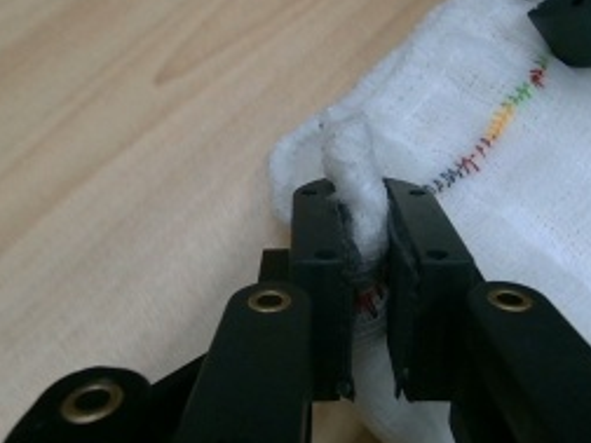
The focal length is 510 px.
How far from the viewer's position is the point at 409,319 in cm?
8.0

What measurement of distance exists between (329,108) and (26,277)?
8.0cm

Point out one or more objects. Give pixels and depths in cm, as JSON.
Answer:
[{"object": "cloth", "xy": [587, 202], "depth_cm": 10.7}]

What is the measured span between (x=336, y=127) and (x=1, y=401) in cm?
8.7

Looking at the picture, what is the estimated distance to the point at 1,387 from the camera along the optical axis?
4.14 inches

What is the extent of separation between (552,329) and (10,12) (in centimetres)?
16.1

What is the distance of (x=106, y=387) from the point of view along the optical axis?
0.208ft

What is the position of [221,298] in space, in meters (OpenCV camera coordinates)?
(-0.016, 0.017, 0.113)

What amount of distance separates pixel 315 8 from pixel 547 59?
0.067 meters

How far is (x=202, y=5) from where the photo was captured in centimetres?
15.2

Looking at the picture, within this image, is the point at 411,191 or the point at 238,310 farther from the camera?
the point at 411,191

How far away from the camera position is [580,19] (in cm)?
11.6

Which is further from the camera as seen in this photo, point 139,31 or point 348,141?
point 139,31

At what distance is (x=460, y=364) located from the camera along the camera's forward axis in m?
0.076

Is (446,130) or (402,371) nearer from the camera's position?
(402,371)

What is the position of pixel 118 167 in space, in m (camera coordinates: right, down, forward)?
(-0.043, -0.013, 0.128)

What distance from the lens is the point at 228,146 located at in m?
0.131

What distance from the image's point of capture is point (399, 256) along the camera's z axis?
8.5 centimetres
